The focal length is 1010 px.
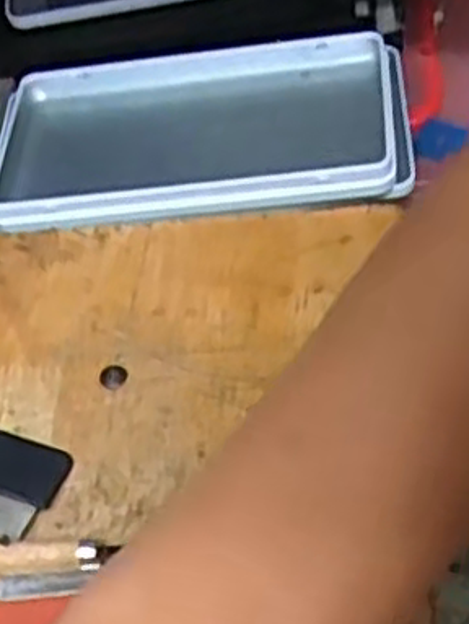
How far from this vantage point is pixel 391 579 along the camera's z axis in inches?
8.11

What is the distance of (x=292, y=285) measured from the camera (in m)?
0.405

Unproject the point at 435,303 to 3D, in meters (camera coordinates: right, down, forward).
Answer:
(0.047, -0.002, 0.235)

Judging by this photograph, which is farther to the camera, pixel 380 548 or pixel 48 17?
pixel 48 17

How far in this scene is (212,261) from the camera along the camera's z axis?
41.9 cm

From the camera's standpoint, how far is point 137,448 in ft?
1.204

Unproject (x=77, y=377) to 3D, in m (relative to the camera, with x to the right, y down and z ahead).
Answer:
(-0.061, 0.026, 0.392)

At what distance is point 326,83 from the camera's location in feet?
1.607

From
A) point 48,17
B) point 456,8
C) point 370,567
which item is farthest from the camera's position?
point 456,8

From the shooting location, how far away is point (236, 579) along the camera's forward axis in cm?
19.9

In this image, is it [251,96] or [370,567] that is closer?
[370,567]

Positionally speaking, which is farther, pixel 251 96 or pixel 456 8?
pixel 456 8

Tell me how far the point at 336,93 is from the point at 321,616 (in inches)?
13.28

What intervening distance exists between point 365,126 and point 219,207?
10.8cm

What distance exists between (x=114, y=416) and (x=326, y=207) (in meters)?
0.129

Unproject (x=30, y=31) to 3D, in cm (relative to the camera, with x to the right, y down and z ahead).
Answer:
(-9.8, -13.3, 50.5)

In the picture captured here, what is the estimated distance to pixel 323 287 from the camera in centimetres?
40.1

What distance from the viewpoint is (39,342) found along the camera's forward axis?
15.93 inches

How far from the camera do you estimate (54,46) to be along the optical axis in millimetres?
509

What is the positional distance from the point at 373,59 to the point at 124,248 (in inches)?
5.94

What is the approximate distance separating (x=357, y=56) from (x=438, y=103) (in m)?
0.047

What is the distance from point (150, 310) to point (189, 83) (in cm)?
13.9

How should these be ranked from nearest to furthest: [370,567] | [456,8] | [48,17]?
[370,567] < [48,17] < [456,8]
